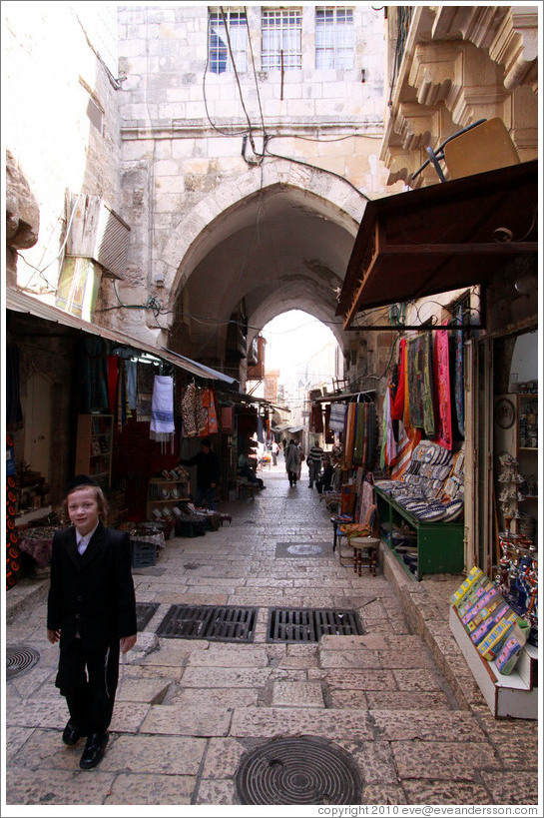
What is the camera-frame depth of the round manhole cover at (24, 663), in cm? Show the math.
Edge pixels: (7, 645), (7, 681)
Real span parallel to the image plane ≈ 29.1 cm
Span in the image = 681 − 645 = 36 px
Focal length ≈ 520 px
Depth = focal length × real span / span in the image = 520 × 29.1 / 36 = 420.3 cm
